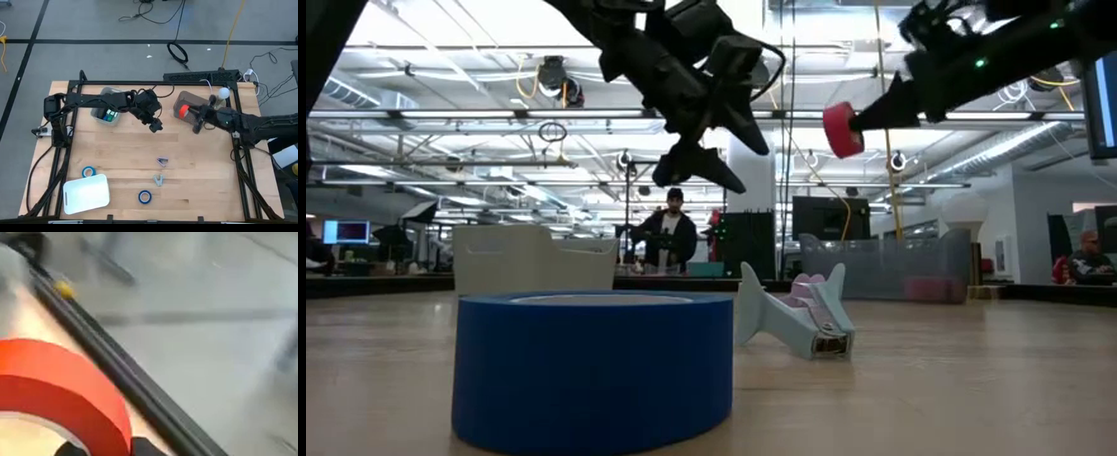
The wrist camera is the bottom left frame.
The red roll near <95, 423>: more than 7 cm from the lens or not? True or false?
true
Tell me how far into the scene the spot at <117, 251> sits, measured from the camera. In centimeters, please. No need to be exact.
~377 cm
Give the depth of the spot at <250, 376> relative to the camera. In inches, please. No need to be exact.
~104 in
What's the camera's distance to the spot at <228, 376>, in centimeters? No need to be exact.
~255 cm
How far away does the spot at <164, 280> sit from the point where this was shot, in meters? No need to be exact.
~3.55 m
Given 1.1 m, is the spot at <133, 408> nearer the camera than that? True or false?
true
